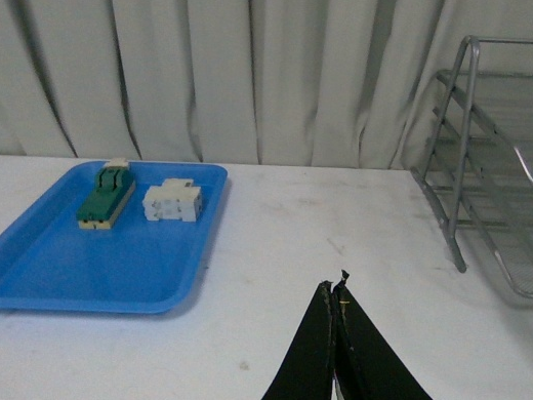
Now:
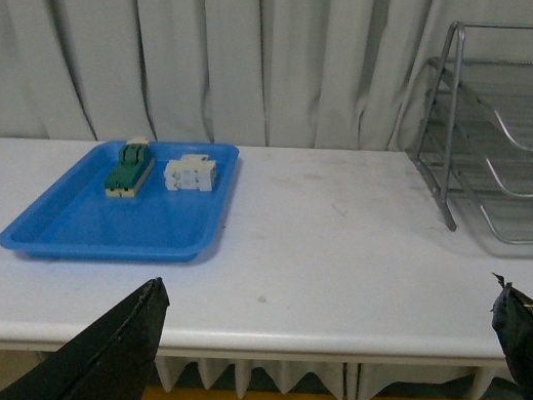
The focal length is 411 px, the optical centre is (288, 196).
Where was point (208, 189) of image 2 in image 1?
[192, 219]
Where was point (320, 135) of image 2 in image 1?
[317, 154]
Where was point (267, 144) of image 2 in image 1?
[259, 162]
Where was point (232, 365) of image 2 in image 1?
hidden
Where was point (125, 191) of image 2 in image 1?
[100, 223]
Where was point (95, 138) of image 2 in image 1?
[75, 155]
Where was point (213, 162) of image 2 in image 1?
[198, 189]
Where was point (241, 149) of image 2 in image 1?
[231, 168]
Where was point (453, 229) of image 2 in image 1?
[463, 270]
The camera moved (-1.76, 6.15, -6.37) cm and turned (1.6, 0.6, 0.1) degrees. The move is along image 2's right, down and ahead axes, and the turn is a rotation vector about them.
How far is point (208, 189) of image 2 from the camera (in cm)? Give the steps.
In image 1: (192, 219)
Lens distortion: small
Corrected for the turn = (192, 219) rotated by (-1.6, -0.6, -0.1) degrees = (187, 231)
Disparity in y = 231 - 189 = 42 px
Pixels from centre = 231 - 196 = 35 px
Depth = (focal length * move down - pixels from centre * move ahead) / disparity = (411 * 6.15 - 35 * (-6.37)) / 42 = (2527.65 - (-222.95)) / 42 = 2750.6 / 42 = 65.5 cm
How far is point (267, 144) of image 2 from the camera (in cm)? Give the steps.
In image 1: (259, 162)
Lens distortion: small
Corrected for the turn = (259, 162) rotated by (-1.6, -0.6, -0.1) degrees = (255, 174)
Disparity in y = 174 - 144 = 30 px
Pixels from centre = 174 - 196 = -22 px
Depth = (focal length * move down - pixels from centre * move ahead) / disparity = (411 * 6.15 - (-22) * (-6.37)) / 30 = (2527.65 - 140.14) / 30 = 2387.51 / 30 = 79.6 cm
